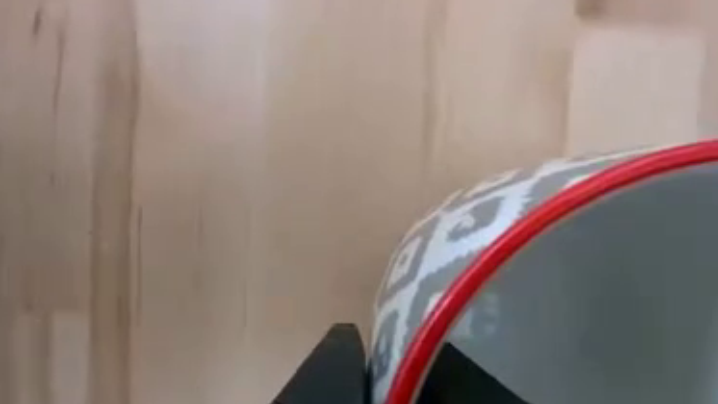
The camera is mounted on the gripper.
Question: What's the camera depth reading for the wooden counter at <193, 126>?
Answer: 0.163 meters

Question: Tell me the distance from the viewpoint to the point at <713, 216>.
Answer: 0.113 meters

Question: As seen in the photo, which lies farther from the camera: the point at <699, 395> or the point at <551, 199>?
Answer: the point at <699, 395>

